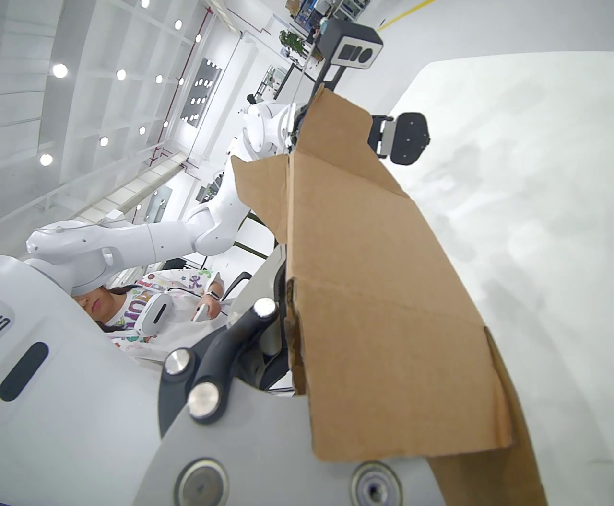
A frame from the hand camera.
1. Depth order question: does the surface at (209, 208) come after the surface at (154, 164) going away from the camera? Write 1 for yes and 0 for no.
0
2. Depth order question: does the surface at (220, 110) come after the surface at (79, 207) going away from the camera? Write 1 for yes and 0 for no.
1
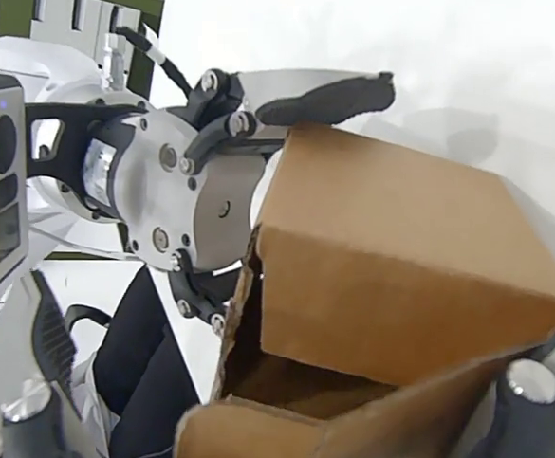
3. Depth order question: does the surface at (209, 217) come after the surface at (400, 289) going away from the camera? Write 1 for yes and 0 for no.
1
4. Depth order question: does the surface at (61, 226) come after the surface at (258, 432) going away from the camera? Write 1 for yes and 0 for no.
1
